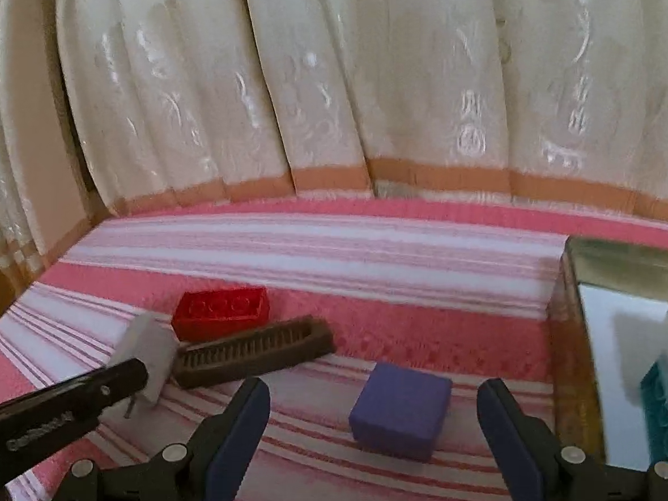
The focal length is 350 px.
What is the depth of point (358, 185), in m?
0.374
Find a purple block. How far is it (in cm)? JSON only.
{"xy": [397, 415], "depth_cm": 14.6}
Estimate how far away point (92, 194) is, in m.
0.453
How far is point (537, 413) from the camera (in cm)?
15.7
